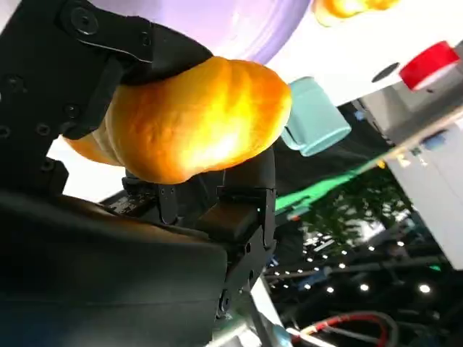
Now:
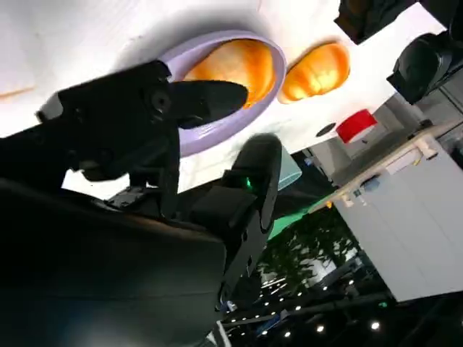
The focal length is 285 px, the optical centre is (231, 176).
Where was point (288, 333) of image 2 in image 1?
[331, 289]
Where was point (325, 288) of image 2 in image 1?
[371, 248]
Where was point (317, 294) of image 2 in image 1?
[362, 254]
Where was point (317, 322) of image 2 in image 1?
[362, 281]
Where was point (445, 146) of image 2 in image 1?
out of view
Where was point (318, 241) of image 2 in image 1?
[366, 202]
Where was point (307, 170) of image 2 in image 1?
[357, 126]
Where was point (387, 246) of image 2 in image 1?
[448, 209]
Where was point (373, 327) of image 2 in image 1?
[422, 289]
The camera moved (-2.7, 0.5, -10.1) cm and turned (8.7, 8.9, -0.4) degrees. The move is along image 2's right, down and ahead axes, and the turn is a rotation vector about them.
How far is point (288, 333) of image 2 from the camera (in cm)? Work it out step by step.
Match in image 1: (331, 289)
Lens distortion: small
Without the rotation = (331, 289) rotated by (-8.7, -8.9, 0.4) degrees = (288, 337)
Disparity in y = 337 − 333 = 4 px, too small to triangulate
Estimated depth ≈ 444.2 cm
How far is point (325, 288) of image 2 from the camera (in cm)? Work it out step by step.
Match in image 1: (371, 248)
Lens distortion: small
Without the rotation = (371, 248) rotated by (-8.7, -8.9, 0.4) degrees = (324, 291)
Disparity in y = 291 − 288 = 3 px, too small to triangulate
Estimated depth ≈ 411.0 cm
